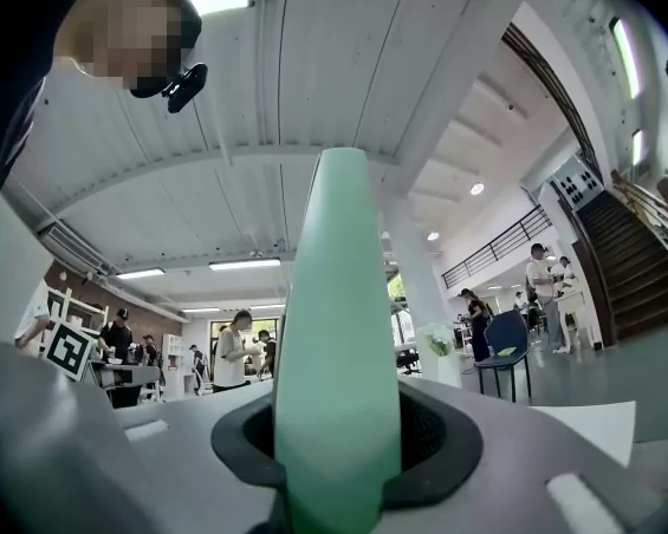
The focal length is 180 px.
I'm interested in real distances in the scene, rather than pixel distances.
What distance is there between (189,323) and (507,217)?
11.812m

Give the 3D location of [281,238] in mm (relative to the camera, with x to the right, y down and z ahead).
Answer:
(-859, -483, 2916)

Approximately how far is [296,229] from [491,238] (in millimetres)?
6895

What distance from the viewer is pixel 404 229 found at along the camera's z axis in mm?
1759

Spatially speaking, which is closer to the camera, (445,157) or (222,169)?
(222,169)

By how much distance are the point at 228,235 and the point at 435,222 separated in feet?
23.652

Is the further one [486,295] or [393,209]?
[486,295]

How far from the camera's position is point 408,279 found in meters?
1.582

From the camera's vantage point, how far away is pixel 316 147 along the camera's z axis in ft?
5.305

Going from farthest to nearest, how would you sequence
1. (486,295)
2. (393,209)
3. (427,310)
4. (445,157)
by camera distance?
(486,295) → (445,157) → (393,209) → (427,310)

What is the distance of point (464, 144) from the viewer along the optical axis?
4.247 meters

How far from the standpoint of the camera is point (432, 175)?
520.1 cm

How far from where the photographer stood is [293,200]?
2247mm

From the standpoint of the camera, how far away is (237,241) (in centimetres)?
280.2

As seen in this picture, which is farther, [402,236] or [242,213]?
[242,213]

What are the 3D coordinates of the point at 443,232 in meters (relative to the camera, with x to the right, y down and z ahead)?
(4.887, -1.641, 7.169)

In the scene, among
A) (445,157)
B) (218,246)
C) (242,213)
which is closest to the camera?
(242,213)

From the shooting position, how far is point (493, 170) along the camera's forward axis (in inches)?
190.81

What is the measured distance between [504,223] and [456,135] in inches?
136.00

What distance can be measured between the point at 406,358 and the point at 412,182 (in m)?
2.868

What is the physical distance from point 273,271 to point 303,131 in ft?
9.833

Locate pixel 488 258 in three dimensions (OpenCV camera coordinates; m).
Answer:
(5.710, -0.437, 5.319)

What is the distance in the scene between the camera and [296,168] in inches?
72.87
